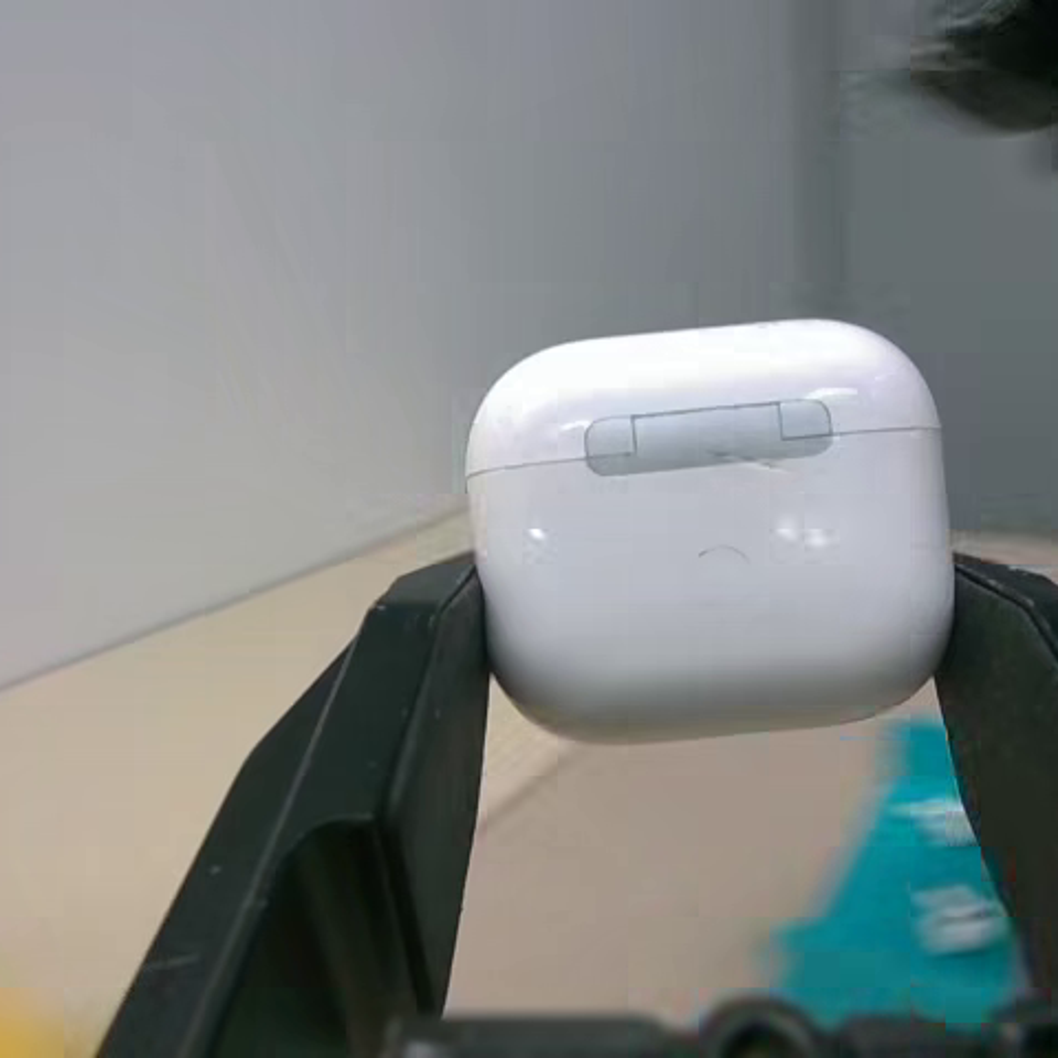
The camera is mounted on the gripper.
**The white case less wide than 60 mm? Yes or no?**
yes

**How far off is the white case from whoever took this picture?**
87 mm

